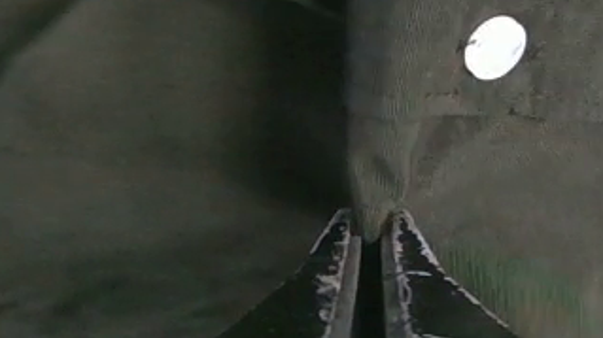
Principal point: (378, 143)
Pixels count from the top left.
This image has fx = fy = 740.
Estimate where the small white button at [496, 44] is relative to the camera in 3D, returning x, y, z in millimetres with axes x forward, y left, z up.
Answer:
(137, -22, 17)
